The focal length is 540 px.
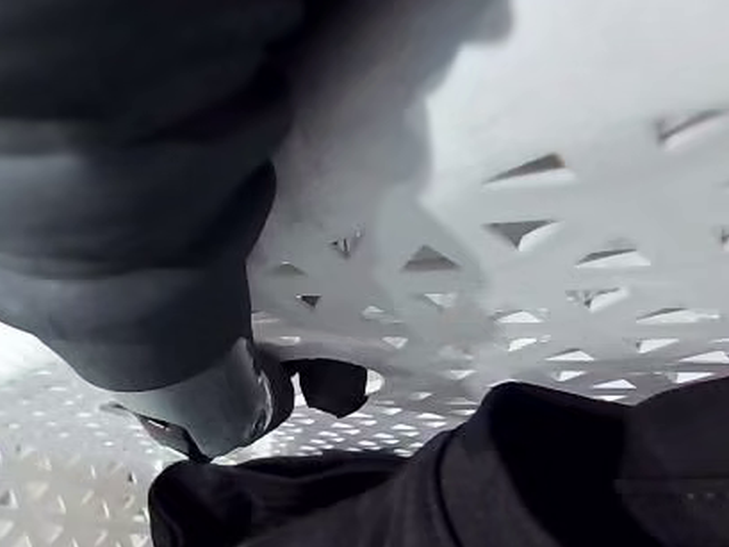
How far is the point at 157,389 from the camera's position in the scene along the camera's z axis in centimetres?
7.7

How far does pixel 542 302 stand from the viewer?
9.1 centimetres

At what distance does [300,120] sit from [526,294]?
0.156 ft

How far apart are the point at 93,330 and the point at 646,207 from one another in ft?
0.223

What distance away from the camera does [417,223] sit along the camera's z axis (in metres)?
0.075

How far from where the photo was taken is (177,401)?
0.269ft

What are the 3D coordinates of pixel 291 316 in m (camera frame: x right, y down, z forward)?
(-0.014, 0.008, 0.103)

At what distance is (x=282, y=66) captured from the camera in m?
0.057

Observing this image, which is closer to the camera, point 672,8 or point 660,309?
point 672,8

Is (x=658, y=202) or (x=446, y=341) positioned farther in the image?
(x=446, y=341)

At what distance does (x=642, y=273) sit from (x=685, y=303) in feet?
0.037

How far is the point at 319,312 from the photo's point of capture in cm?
10.1

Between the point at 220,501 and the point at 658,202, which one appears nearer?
the point at 658,202

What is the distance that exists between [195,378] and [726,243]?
74 mm

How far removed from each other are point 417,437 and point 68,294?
0.132 m

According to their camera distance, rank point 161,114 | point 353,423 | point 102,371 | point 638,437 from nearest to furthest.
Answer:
point 161,114 → point 102,371 → point 638,437 → point 353,423

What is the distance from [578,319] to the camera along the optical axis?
94mm

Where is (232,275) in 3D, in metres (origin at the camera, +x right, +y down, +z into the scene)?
(-0.017, 0.000, 0.069)

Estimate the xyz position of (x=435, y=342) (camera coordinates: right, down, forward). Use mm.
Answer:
(14, 14, 108)

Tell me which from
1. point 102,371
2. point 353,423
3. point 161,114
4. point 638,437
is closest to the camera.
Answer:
point 161,114

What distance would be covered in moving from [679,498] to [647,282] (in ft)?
0.123

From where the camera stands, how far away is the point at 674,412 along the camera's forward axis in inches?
3.83

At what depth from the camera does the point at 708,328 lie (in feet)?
0.294
